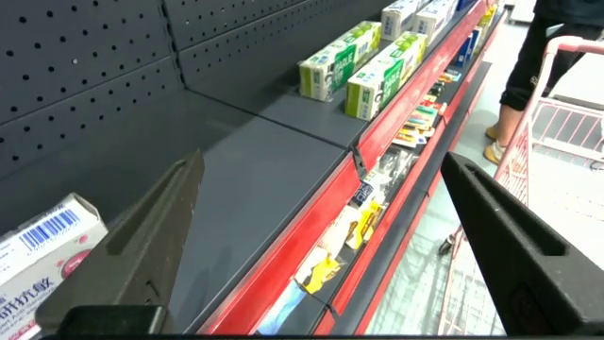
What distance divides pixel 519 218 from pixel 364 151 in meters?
0.293

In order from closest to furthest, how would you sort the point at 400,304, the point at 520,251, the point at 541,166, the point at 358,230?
1. the point at 520,251
2. the point at 358,230
3. the point at 400,304
4. the point at 541,166

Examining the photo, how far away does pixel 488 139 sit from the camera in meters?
1.843

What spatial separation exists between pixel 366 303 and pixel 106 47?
99.1 cm

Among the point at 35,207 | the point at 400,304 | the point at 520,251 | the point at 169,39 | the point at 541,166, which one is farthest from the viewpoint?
the point at 541,166

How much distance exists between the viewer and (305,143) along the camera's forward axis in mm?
379

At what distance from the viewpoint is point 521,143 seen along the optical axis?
75.1 cm

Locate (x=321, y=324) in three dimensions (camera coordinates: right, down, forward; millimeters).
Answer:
(41, 306, 638)

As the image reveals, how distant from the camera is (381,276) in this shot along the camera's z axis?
110.2 cm

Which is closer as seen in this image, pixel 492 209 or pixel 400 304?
pixel 492 209

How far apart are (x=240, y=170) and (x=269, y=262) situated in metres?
0.120

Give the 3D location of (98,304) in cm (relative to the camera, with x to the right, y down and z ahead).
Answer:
(-4.3, 2.8, 6.6)

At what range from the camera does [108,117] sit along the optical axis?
424 mm

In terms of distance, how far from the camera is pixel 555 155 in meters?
1.734

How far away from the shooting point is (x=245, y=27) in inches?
22.60

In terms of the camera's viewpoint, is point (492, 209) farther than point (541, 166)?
No

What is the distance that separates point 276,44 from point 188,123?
30.0 centimetres

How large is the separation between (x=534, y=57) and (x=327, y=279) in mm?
1418

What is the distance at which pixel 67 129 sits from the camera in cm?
38.8

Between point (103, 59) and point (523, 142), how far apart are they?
0.864m

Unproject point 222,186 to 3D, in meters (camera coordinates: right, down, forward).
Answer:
(-0.084, 0.012, 0.330)

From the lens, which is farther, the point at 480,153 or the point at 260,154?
the point at 480,153

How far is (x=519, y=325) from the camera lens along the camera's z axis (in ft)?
0.272
